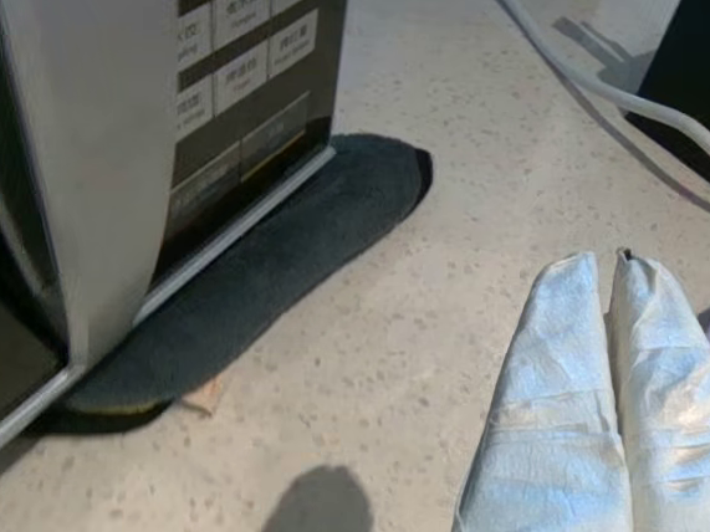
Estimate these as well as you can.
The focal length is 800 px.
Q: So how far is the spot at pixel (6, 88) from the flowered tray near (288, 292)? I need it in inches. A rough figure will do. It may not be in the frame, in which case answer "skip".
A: skip
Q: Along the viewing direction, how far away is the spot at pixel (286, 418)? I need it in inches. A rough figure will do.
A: 11 inches
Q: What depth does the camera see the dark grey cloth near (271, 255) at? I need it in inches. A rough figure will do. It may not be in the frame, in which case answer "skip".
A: 12 inches
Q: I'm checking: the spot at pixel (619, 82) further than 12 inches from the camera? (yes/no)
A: Yes
